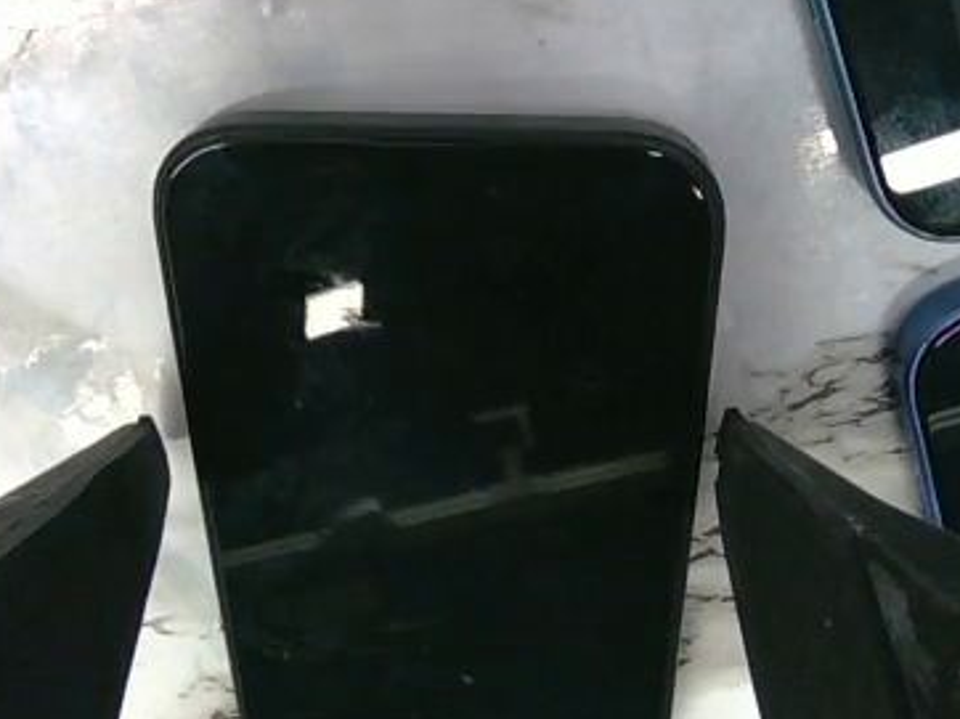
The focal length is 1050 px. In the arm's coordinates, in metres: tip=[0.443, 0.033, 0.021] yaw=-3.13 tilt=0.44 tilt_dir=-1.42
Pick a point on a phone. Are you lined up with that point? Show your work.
Phone: at (449, 319)
Where the gripper would land: (439, 448)
Offset right in the image ≈ 0.002 m
Offset up in the image ≈ 0.022 m
Image right, in the arm's axes = (cos(yaw), sin(yaw)) = (cos(-3.13), sin(-3.13)) = (-1.000, -0.012)
Image up, in the arm's axes = (-sin(yaw), cos(yaw)) = (0.012, -1.000)
Move = offset right × image right + offset up × image up = 0.002 × (-1.000, -0.012) + 0.022 × (0.012, -1.000) = (-0.002, -0.022) m
New position = tip + move = (0.443, 0.033) + (-0.002, -0.022) = (0.441, 0.011) m
Length of the move = √((-0.002)² + (-0.022)²) = 0.022 m
Lined up (within 0.02 m)? 0.022 ≥ 0.02, so no
